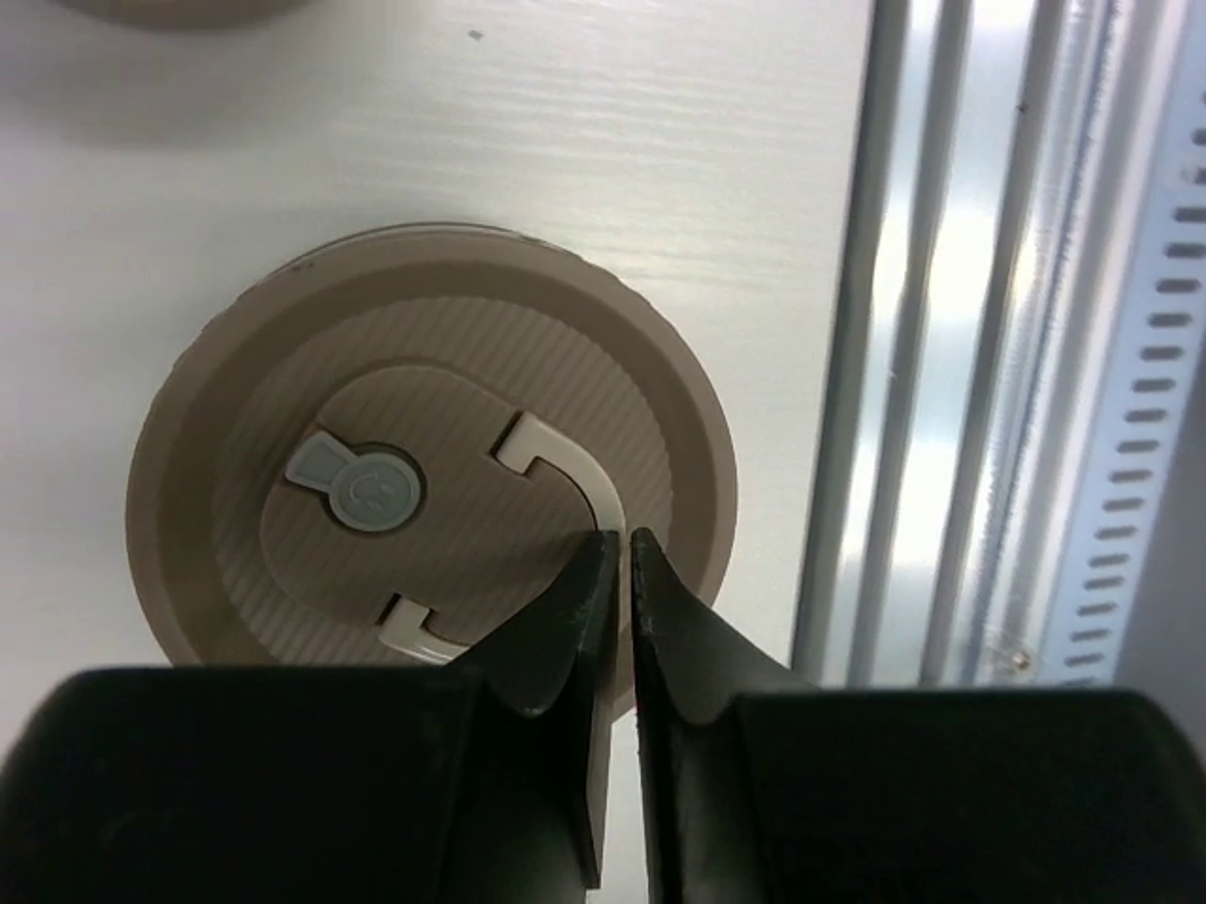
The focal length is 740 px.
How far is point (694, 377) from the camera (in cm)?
13.8
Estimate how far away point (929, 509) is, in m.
0.244
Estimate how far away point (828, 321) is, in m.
0.215
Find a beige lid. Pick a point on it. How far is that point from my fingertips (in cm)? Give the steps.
Where the fingertips would meet: pixel (617, 548), depth: about 14.9 cm
Beige lid: pixel (379, 452), depth: about 12.9 cm
Forward = object depth - fingertip depth = 12.9 - 14.9 = -2.0 cm
Right of the fingertips: about -4.2 cm
Down from the fingertips: about -1.9 cm
Straight-line distance = sqrt(forward^2 + right^2 + down^2) = sqrt((-2.0)^2 + (-4.2)^2 + (-1.9)^2) = 5.0 cm
